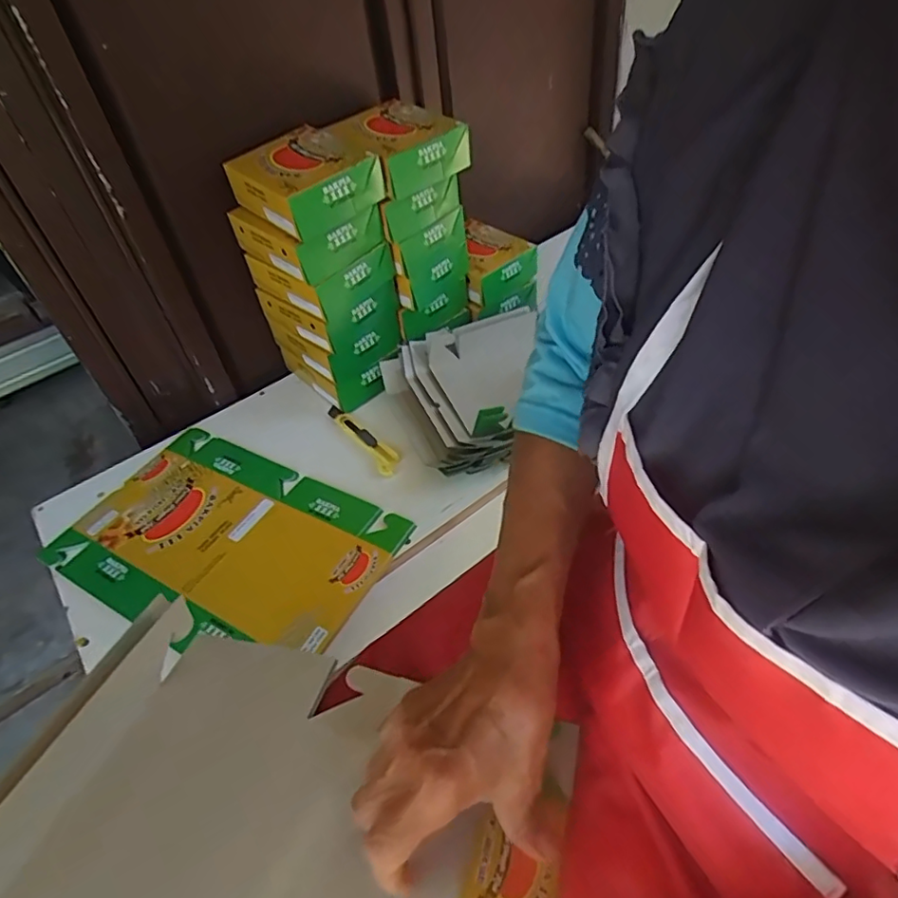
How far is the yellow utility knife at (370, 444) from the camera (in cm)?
81.9
